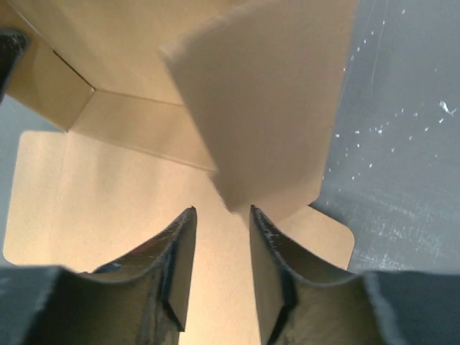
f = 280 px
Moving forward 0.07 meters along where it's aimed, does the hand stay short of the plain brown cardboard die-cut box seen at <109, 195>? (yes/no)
Yes.
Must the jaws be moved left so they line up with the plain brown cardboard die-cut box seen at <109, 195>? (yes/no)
Yes.
